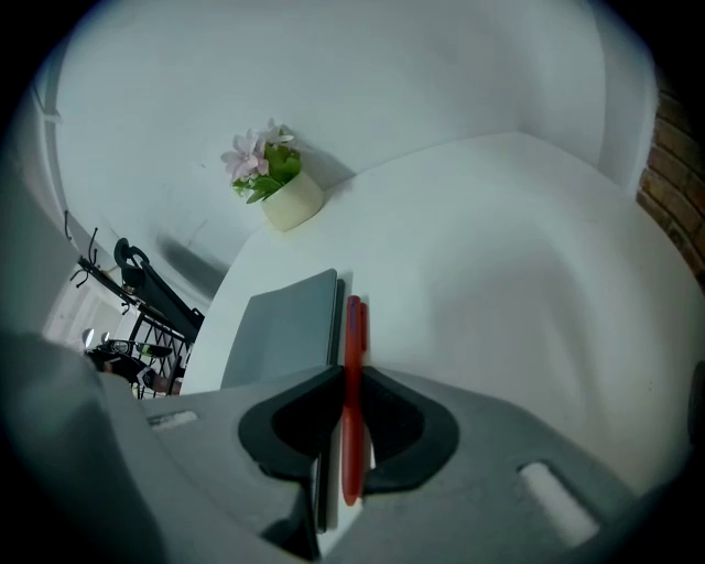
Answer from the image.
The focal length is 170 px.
The 3D distance between the spot at pixel column 259, row 210 and the notebook at column 285, row 327 comes to 452 millimeters.
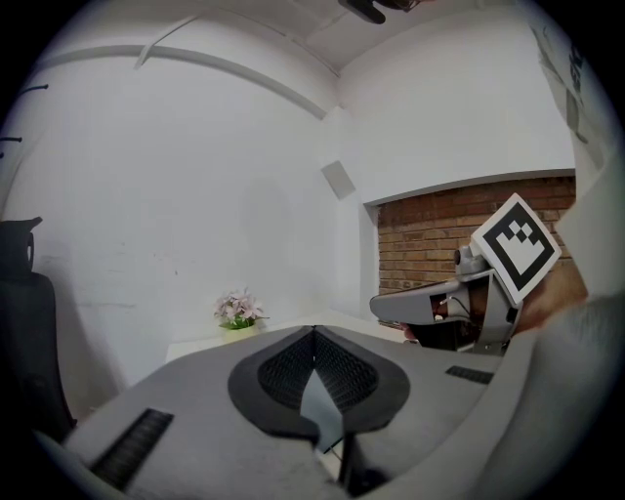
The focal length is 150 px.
The 3D distance between the white wall at column 196, row 196 and the spot at pixel column 323, row 202 comes to 701 millimeters.
